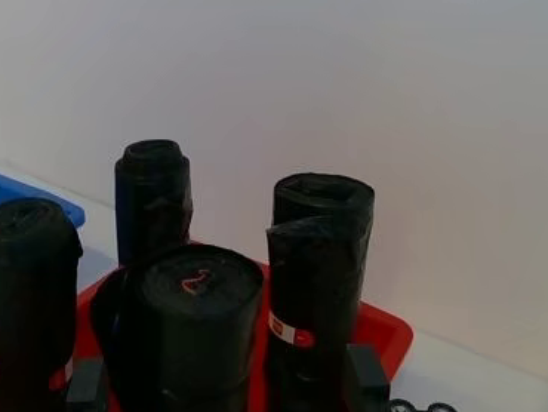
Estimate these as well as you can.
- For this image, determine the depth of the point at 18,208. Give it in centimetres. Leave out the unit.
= 22.9
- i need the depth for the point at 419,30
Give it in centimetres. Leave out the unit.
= 37.9
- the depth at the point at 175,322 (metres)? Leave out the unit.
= 0.190
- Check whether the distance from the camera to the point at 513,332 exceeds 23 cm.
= Yes.
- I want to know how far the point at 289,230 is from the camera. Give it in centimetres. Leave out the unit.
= 26.5
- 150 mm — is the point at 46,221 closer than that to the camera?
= No.
